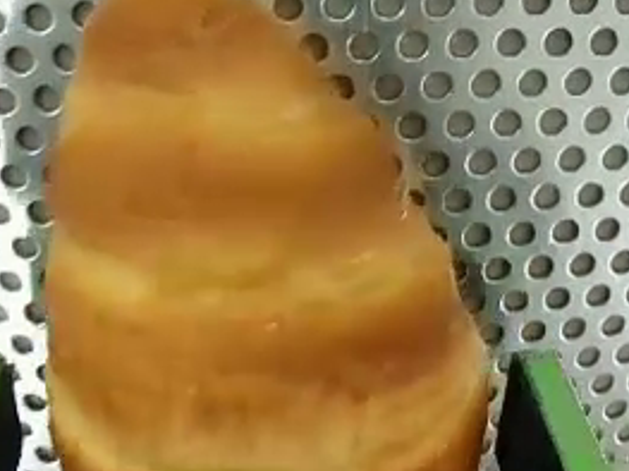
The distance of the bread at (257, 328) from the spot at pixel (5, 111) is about 65 mm.
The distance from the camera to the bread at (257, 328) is 111 mm.
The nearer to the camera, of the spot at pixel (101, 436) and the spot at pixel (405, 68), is the spot at pixel (101, 436).
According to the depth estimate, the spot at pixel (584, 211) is 152 mm from the camera.
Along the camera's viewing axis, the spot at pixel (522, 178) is 148 mm out.
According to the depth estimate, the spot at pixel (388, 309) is 115 mm from the camera.
